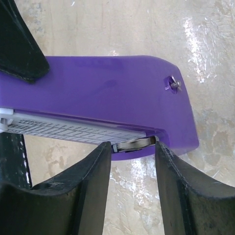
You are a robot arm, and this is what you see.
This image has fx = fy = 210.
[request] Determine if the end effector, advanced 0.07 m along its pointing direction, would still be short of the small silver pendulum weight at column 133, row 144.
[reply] no
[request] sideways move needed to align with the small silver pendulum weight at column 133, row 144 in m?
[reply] right: 0.002
